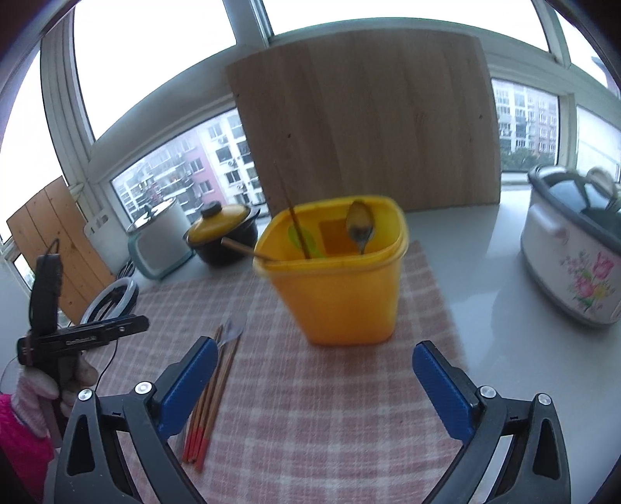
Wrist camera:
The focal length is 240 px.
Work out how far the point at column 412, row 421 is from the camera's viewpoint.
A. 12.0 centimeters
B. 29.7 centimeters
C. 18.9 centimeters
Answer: C
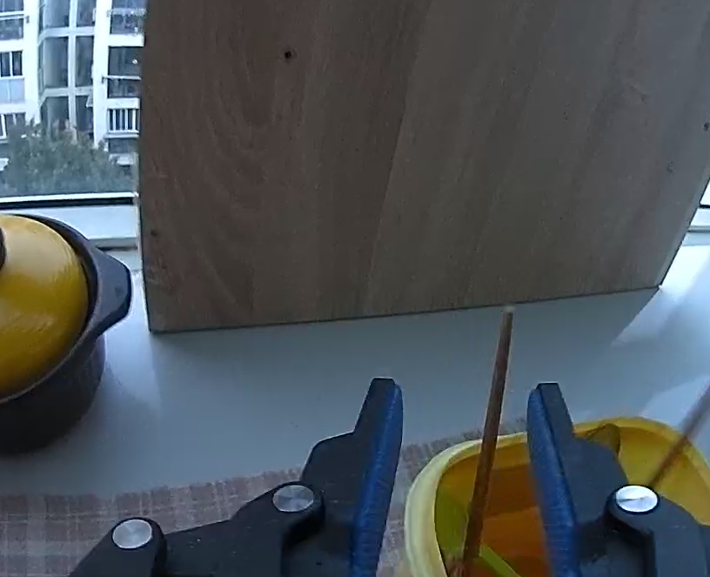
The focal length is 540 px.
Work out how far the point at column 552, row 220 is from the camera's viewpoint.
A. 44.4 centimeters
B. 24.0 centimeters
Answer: A
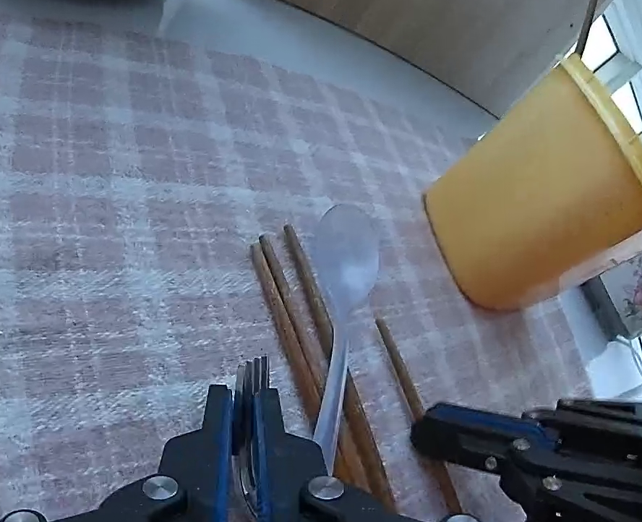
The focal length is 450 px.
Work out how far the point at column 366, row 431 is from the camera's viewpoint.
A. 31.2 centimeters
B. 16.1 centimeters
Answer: B
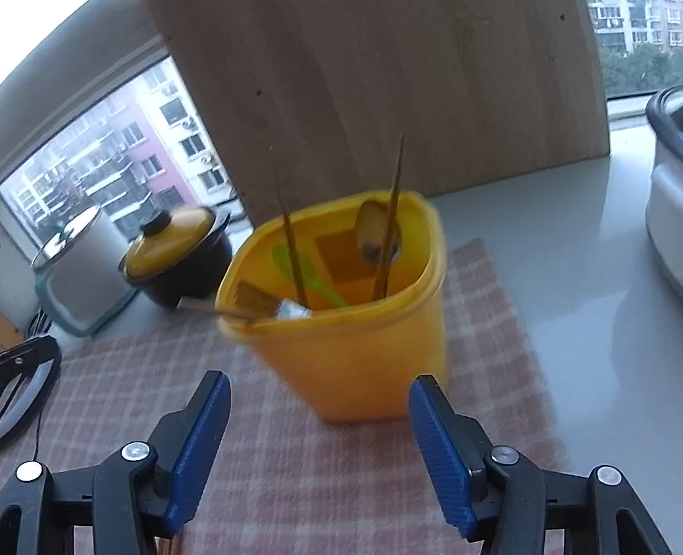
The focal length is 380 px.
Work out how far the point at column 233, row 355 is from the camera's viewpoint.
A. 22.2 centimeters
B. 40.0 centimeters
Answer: B
